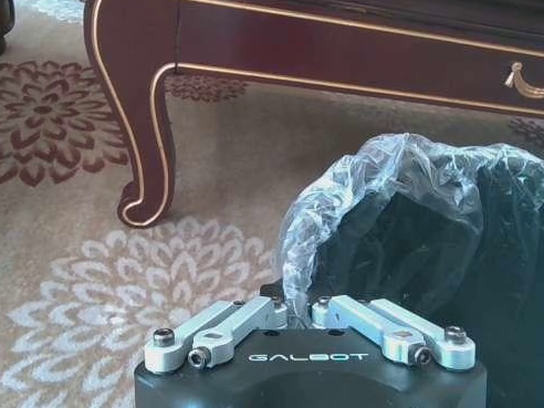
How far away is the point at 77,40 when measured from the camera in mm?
1377

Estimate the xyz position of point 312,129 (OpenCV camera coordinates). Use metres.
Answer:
(0.111, -0.205, 1.200)

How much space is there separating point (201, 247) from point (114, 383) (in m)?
0.276

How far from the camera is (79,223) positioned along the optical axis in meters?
0.773

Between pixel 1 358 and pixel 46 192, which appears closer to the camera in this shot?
pixel 1 358

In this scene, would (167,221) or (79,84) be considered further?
(79,84)

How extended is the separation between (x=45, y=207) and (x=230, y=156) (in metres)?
0.410

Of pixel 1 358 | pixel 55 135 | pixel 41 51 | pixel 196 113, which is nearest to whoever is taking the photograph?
pixel 1 358

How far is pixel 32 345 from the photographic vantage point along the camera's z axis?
587mm

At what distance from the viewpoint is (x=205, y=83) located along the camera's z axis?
130.0 cm

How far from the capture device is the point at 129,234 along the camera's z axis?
2.544ft

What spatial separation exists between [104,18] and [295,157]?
0.597 meters

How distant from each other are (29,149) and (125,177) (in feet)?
0.715

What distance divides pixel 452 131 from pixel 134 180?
103.3 cm

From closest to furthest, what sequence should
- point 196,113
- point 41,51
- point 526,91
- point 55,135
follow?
point 526,91
point 55,135
point 196,113
point 41,51

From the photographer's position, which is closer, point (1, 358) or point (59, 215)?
point (1, 358)

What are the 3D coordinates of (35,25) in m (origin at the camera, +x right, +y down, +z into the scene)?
(-0.786, -0.593, 1.427)

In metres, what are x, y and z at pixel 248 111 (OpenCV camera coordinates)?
(-0.066, -0.261, 1.222)

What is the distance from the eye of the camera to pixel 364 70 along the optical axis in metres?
0.637

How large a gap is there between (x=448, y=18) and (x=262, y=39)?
260mm

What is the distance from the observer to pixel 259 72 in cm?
62.6

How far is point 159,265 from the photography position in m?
0.733

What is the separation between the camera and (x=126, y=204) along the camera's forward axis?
2.511 ft
